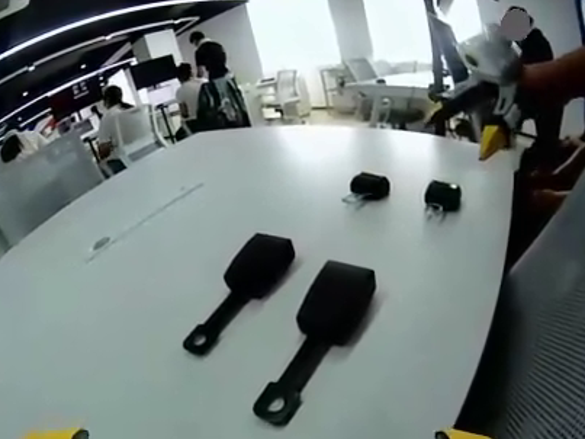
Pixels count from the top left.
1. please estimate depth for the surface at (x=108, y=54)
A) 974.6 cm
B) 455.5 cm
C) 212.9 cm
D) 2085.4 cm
B)
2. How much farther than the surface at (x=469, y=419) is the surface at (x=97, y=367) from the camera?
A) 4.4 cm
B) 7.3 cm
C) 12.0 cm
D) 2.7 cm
B)
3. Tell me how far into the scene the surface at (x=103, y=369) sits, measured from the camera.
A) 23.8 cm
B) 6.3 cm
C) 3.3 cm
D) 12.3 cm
A)
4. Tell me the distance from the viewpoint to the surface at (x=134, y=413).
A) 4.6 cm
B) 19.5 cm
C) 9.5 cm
B)
